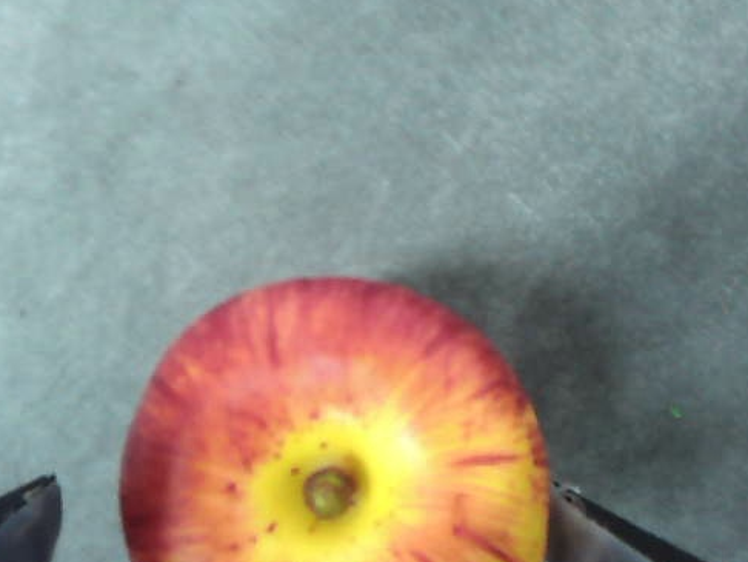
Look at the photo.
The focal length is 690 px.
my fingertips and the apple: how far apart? approx 4.2 centimeters
